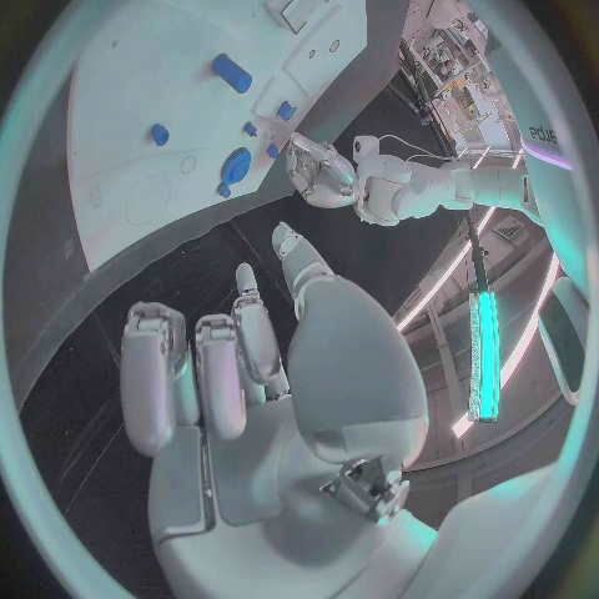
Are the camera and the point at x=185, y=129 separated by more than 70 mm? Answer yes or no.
yes

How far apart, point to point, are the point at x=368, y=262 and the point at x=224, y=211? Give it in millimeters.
989

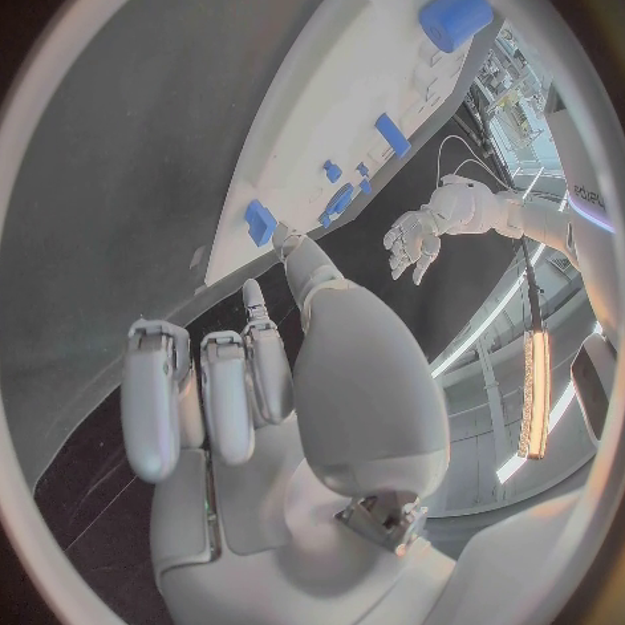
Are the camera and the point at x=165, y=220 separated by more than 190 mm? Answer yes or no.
no

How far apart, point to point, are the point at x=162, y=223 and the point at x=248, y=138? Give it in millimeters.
63

